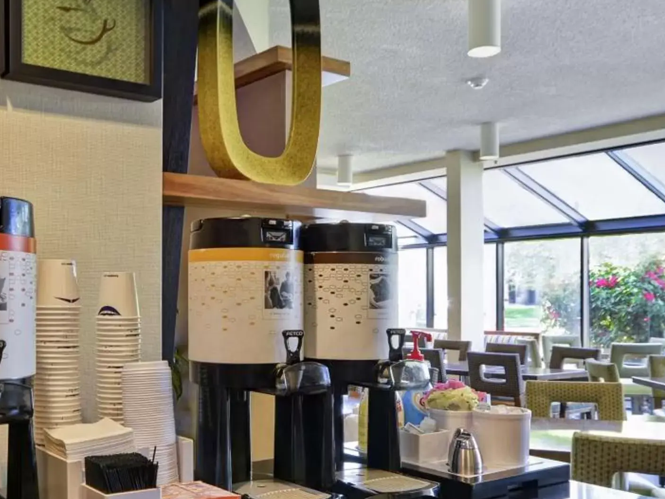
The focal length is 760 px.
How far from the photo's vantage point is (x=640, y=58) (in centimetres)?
491

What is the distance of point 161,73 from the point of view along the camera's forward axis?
140 centimetres

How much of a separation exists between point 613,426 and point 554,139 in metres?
4.23

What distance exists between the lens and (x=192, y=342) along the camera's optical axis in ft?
4.05

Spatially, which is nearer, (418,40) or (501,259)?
(418,40)

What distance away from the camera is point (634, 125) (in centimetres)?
655

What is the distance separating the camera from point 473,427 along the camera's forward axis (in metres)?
1.46

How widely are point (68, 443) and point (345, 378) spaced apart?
51 cm

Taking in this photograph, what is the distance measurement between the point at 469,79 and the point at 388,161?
295 cm

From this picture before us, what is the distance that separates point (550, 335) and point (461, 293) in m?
1.39

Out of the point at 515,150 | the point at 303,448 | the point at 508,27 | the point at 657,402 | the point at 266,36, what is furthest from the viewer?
the point at 515,150

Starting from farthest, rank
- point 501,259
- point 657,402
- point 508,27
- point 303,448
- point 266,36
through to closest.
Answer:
point 501,259
point 657,402
point 508,27
point 266,36
point 303,448

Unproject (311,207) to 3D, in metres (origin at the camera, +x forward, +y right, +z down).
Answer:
(1.59, -0.05, -0.08)

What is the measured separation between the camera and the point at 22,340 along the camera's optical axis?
3.00 ft

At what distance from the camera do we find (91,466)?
0.94m

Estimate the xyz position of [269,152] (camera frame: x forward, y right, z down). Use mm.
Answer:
(1772, -150, -219)

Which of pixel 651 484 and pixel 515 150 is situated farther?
pixel 515 150

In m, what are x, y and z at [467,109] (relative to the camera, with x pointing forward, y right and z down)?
(6.08, 0.99, -1.04)

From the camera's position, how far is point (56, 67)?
124 cm

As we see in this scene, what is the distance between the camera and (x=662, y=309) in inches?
297

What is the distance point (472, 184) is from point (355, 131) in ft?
4.99

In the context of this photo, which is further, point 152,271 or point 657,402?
point 657,402

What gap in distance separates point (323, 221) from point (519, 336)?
7.11 m
